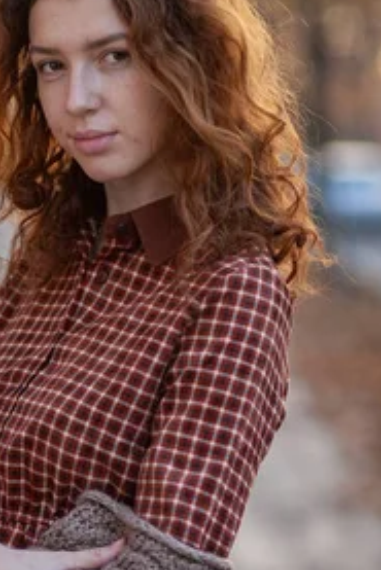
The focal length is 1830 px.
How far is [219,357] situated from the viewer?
2.58m

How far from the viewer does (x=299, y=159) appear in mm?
2961

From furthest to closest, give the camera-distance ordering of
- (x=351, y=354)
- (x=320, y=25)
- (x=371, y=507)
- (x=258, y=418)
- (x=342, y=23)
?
(x=342, y=23) > (x=320, y=25) > (x=351, y=354) > (x=371, y=507) > (x=258, y=418)

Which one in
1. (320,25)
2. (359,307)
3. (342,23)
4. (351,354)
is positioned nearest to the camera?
(351,354)

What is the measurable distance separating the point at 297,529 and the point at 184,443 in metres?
8.33

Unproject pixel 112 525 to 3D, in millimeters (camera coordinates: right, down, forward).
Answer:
(-111, 341, 2582)

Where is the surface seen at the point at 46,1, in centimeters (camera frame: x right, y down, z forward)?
(-22, -43, 279)

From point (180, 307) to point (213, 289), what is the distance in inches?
2.4

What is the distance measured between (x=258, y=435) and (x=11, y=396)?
16.6 inches

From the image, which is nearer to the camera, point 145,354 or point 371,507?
point 145,354

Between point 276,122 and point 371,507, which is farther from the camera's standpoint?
point 371,507

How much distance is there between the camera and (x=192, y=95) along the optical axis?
272 cm

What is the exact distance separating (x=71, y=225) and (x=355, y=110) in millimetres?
63368

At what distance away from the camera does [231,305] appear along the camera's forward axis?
8.57 feet

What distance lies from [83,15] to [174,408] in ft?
2.02

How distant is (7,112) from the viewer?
10.2ft

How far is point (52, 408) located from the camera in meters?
2.68

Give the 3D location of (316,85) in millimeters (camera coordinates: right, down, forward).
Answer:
(2639, -4198, 38872)

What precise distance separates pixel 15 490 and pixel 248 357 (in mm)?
434

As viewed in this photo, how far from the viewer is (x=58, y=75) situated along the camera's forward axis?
9.14ft

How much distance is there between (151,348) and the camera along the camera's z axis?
105 inches

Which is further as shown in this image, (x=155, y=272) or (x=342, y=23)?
(x=342, y=23)

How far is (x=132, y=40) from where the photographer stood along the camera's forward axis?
273cm
